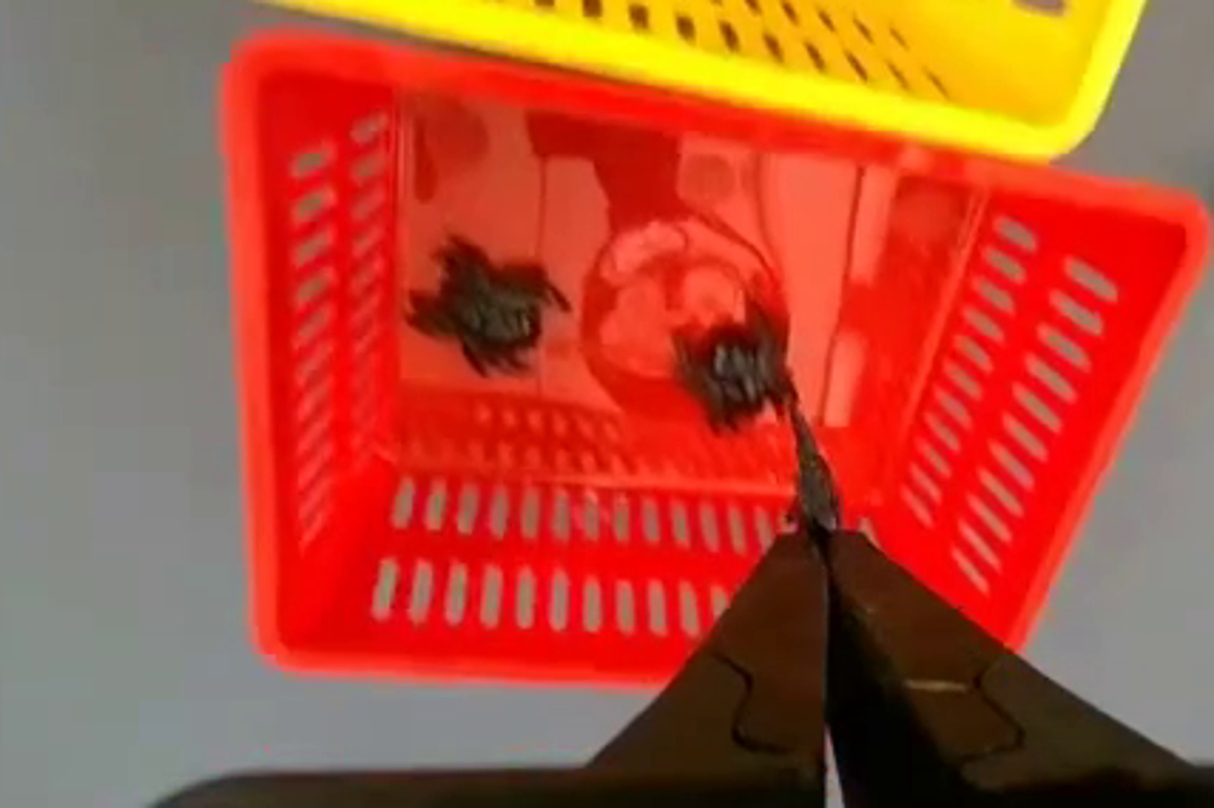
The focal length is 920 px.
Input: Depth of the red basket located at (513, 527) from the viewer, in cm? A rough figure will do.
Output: About 21 centimeters from the camera.
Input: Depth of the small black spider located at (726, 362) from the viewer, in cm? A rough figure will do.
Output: About 21 centimeters from the camera.
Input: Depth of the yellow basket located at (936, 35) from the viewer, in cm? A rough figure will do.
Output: About 17 centimeters from the camera.
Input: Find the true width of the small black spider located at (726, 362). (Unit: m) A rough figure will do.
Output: I'd say 0.02 meters.
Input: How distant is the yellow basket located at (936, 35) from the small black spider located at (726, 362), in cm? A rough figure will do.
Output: The distance is about 8 centimeters.
